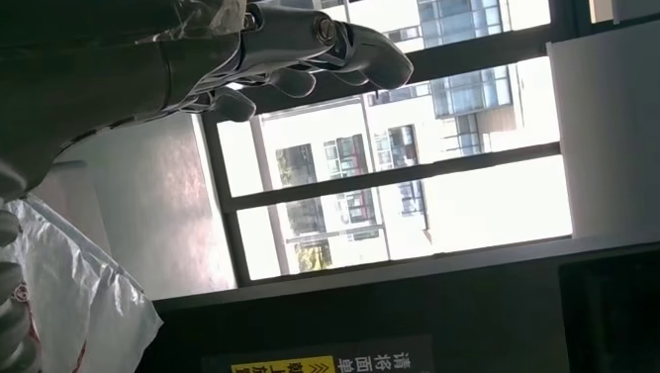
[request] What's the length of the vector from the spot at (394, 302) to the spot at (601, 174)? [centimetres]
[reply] 208.9 cm.
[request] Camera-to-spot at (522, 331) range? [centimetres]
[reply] 29.8 cm.
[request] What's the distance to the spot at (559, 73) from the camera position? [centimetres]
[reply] 202.6 cm.
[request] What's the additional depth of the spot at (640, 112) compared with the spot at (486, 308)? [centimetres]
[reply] 167.5 cm.
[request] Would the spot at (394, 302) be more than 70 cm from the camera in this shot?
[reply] No.
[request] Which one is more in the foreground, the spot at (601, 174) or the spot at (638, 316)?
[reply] The spot at (638, 316).
